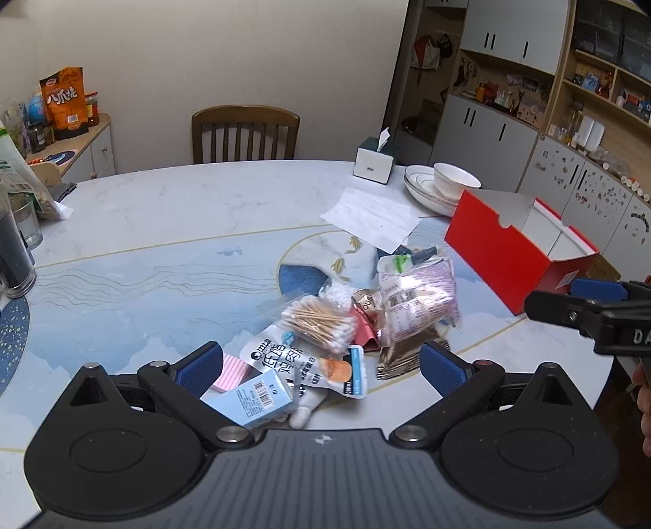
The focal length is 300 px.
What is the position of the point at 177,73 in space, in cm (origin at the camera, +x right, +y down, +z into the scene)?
(-57.2, -78.4, 91.8)

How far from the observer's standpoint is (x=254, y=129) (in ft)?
3.94

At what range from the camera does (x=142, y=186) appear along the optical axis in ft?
1.75

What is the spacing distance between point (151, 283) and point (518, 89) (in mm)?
2907

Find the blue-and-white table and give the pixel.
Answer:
(162, 252)

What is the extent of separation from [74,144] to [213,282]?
0.81 metres

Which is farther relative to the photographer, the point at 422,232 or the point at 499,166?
the point at 499,166

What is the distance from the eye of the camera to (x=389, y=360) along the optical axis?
0.30 meters

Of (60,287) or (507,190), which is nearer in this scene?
(60,287)

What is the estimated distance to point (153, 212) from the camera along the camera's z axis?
0.47 metres

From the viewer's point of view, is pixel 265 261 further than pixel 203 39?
No

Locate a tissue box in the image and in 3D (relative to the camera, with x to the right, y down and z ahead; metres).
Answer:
(374,158), at (0.122, -0.261, 0.666)

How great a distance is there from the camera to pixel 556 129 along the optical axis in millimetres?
1526

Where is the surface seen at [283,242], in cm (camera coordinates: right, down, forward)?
(-5.8, -4.4, 45.6)

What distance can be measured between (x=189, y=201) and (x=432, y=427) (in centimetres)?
54.7

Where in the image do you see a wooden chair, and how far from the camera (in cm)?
(244, 134), 120.9 cm

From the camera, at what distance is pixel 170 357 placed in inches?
10.81

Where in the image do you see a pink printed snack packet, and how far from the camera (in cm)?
[419,301], 28.5 cm

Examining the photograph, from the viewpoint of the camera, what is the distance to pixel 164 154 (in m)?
1.12

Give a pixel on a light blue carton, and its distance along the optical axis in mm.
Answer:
[256,401], 210 mm

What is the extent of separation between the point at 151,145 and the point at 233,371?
1.19m

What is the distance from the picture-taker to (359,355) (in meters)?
0.29
